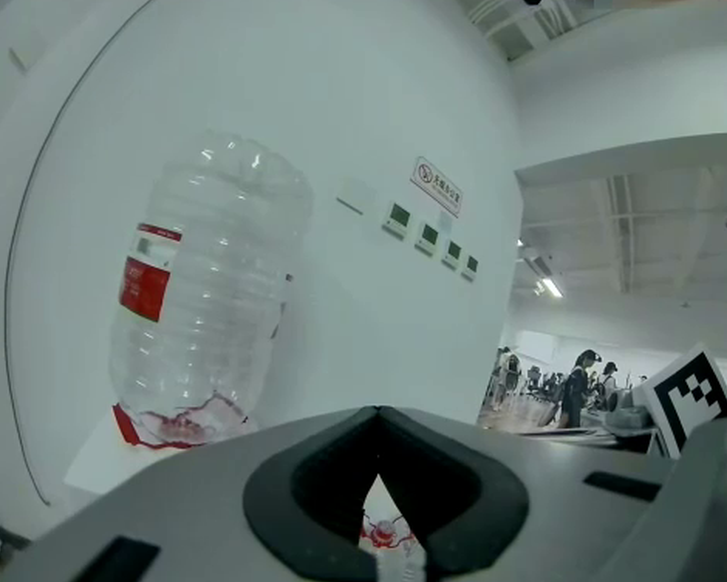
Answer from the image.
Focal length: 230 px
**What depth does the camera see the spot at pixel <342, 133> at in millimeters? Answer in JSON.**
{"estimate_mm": 591}

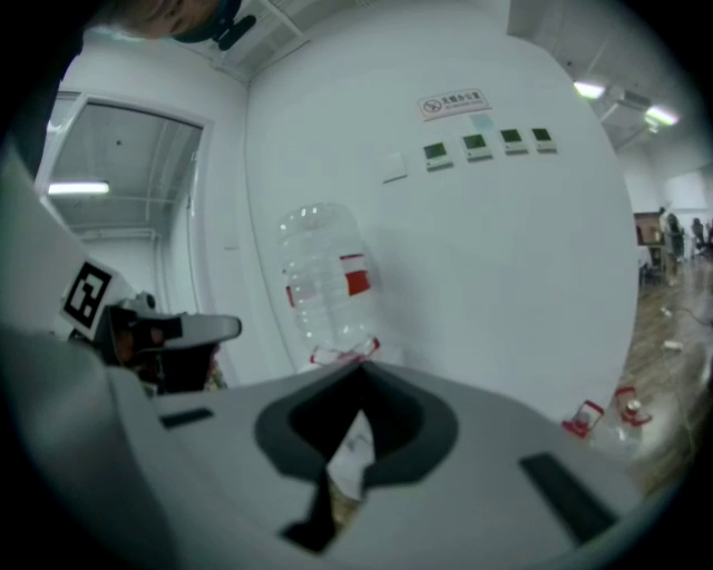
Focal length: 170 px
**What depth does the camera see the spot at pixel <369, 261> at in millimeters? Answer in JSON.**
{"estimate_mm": 598}

